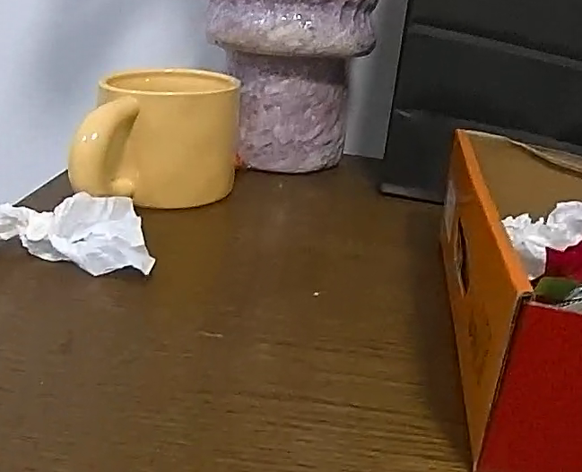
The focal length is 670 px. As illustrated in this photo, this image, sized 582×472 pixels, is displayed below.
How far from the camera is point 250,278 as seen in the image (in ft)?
1.150

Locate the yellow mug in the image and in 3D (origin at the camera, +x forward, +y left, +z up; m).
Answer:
(159, 138), at (0.408, 0.082, 0.061)

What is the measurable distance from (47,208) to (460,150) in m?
0.258

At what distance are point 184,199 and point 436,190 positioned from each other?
0.607 feet

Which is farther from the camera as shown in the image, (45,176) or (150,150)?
(45,176)

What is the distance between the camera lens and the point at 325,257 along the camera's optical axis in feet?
1.256

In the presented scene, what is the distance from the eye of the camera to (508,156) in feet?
1.297

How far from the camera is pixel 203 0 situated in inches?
23.19

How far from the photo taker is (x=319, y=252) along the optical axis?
390 millimetres

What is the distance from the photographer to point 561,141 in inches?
18.34

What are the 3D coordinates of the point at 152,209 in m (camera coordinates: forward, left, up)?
(0.426, 0.089, 0.019)

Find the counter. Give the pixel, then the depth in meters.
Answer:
(195, 362), 0.274 meters

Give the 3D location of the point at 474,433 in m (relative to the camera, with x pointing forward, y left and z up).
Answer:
(0.223, -0.065, -0.069)

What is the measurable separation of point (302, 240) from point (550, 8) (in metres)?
0.247

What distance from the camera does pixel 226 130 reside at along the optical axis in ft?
1.429

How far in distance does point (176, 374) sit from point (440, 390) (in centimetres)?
10.9

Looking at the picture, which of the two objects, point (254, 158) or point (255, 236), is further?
point (254, 158)

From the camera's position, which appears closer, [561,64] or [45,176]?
[561,64]

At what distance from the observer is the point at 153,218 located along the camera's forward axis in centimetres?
41.4
